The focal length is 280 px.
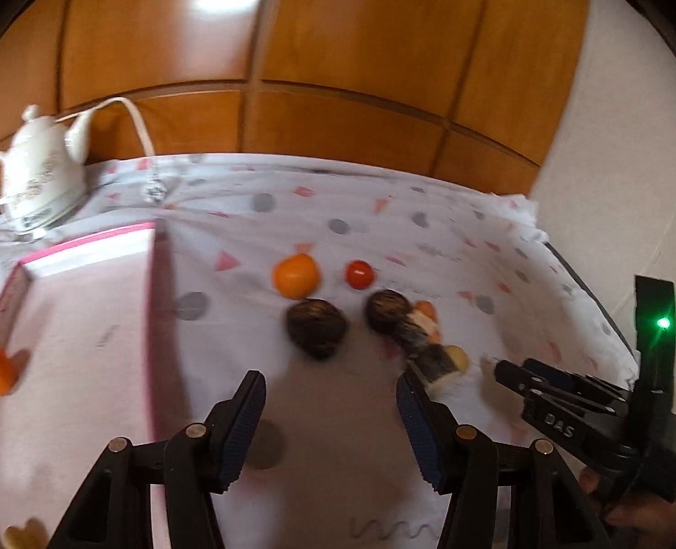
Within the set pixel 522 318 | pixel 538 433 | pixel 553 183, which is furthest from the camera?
pixel 553 183

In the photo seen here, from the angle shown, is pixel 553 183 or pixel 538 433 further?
pixel 553 183

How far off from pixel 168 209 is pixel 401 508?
1.175 ft

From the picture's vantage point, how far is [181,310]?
0.19 meters

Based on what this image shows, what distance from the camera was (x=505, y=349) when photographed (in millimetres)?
246

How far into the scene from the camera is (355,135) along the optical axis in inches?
18.72

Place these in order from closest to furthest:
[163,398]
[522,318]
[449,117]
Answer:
[163,398], [522,318], [449,117]

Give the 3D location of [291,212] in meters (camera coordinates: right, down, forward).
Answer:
(-0.059, -0.079, 0.346)

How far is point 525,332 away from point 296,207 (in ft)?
1.06

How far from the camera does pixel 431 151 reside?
0.53 metres

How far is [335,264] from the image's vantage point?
0.29m

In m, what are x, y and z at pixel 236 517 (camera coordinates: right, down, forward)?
(-0.052, 0.124, 0.096)

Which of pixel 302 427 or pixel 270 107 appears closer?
pixel 302 427

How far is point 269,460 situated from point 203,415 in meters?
0.05

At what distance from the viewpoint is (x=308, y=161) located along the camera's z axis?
46.8 centimetres

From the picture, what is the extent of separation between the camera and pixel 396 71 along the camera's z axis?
1.311 feet

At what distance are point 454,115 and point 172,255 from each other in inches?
22.11

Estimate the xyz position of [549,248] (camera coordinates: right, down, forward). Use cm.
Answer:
(57.3, -8.7, 60.1)

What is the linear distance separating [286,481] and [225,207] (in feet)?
1.00

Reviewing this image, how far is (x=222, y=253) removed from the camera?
10.02 inches

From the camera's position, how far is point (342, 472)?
131mm

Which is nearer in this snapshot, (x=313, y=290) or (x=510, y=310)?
(x=313, y=290)

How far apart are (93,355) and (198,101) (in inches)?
16.21
